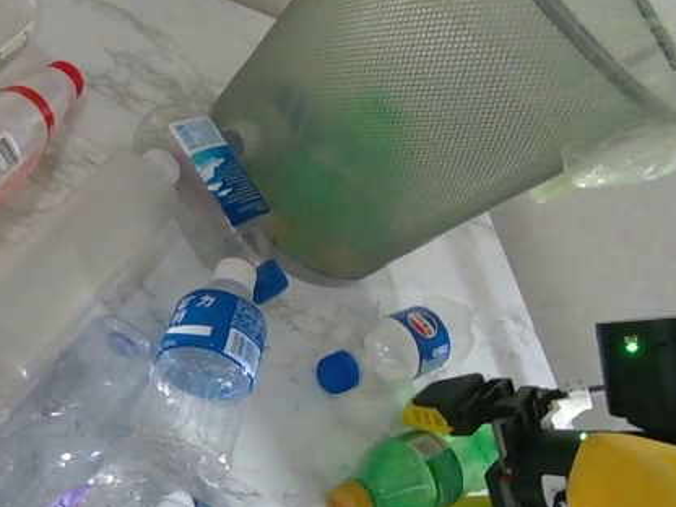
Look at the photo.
The width of the blue cap at <338, 374> is 3 cm.
The actual distance between the red cap at <64, 65> and the blue cap at <338, 374> is close to 30 cm.
